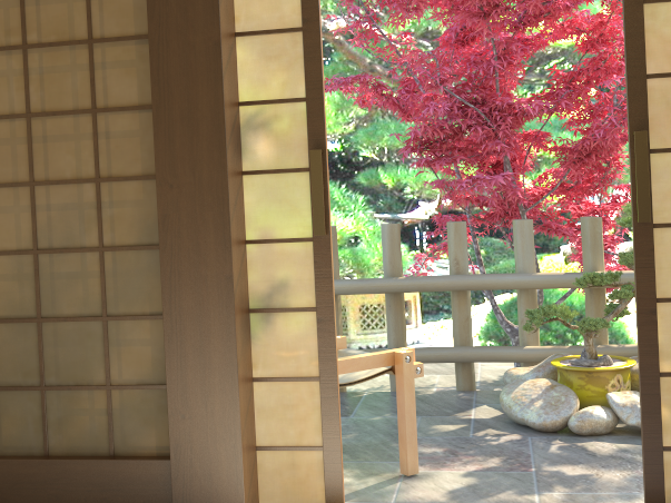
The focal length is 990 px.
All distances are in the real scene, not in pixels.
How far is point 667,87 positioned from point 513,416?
229cm

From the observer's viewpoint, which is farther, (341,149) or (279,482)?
(341,149)

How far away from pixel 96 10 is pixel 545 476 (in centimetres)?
263

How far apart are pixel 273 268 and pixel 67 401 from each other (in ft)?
2.94

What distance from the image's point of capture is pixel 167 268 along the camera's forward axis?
11.2ft

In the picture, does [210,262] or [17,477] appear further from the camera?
[17,477]

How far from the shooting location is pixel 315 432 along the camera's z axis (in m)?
3.57

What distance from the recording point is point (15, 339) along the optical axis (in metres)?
3.62

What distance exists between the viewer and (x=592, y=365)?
5.25 metres

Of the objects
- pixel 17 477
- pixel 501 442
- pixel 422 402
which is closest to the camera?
pixel 17 477

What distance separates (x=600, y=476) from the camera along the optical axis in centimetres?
421

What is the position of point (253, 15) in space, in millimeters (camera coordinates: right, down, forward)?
(-296, -850, 3505)

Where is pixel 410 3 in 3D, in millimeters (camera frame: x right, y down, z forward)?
(445, -1479, 5851)

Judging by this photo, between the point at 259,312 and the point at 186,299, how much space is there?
0.30 metres

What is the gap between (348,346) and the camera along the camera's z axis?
379 inches

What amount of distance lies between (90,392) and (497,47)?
3.67 meters

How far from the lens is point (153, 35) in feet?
11.0

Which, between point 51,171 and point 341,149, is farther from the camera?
point 341,149

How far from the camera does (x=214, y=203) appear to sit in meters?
3.37

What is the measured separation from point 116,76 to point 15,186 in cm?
56

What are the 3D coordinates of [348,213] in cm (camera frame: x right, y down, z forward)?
(13, -37, 955)

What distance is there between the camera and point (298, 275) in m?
3.55

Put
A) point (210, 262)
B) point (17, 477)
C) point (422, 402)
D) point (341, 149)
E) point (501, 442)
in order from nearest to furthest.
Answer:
1. point (210, 262)
2. point (17, 477)
3. point (501, 442)
4. point (422, 402)
5. point (341, 149)
